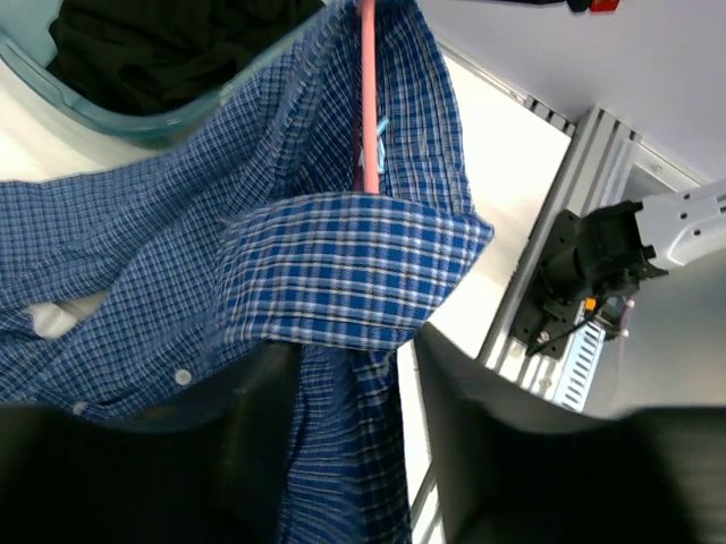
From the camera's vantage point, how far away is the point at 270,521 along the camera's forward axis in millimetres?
99

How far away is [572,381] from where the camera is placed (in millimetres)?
519

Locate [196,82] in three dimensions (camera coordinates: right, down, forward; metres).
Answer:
(-0.164, -0.190, 0.429)

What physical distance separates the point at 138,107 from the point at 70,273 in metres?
0.165

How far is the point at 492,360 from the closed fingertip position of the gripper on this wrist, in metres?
0.390

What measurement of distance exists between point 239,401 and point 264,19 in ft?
1.646

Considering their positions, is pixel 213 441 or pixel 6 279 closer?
pixel 213 441

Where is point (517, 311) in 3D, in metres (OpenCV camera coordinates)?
(0.182, 0.042, 0.524)

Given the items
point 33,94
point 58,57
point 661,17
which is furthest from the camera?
point 661,17

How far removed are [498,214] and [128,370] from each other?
1.475 ft

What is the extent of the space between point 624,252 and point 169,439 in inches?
18.12

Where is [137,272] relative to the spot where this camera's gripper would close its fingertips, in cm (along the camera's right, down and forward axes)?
(-19.0, -2.2, 22.3)

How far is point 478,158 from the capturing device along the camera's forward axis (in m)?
0.590

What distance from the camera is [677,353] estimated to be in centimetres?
57.3

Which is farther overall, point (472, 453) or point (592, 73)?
point (592, 73)

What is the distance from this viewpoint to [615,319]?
556mm

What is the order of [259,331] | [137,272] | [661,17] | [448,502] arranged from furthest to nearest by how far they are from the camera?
[661,17] → [137,272] → [259,331] → [448,502]

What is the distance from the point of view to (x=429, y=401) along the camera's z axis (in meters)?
0.121

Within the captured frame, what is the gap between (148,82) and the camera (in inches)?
16.86

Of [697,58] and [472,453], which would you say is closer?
[472,453]

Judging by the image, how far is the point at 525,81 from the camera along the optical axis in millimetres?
688

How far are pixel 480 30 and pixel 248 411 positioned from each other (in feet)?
2.365

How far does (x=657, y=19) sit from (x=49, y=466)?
2.383ft

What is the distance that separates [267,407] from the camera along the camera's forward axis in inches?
3.70

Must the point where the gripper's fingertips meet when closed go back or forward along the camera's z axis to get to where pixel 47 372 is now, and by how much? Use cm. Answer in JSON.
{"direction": "forward", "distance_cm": 19.1}

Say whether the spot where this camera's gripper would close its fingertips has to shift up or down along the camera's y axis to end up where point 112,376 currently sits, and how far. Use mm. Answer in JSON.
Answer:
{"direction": "down", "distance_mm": 61}

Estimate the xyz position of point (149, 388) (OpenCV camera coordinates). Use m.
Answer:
(-0.178, 0.093, 0.363)
